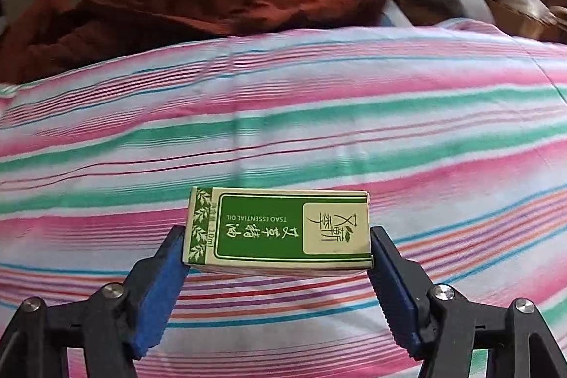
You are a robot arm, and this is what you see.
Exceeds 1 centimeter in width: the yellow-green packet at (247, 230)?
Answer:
yes
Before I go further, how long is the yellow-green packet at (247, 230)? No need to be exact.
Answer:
7 centimeters.
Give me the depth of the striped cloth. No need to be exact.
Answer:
Around 17 centimeters.
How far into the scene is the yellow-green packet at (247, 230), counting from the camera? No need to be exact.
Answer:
The camera is 11 centimeters from the yellow-green packet at (247, 230).
